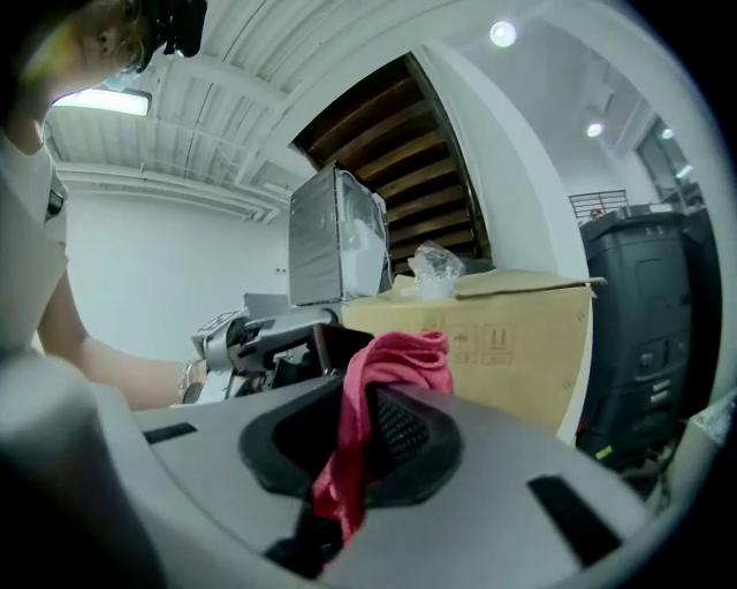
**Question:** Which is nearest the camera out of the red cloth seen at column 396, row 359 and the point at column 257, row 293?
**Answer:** The red cloth seen at column 396, row 359 is closer to the camera.

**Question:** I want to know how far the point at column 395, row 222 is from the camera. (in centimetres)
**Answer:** Roughly 189.8 cm from the viewpoint.

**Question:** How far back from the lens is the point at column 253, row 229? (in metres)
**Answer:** I'd estimate 2.248 m.

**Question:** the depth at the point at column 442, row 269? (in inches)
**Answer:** About 17.0 in from the camera.

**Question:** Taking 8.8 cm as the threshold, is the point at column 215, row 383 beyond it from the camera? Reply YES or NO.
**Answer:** YES

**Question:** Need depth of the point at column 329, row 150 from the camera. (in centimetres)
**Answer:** Approximately 145.1 cm.

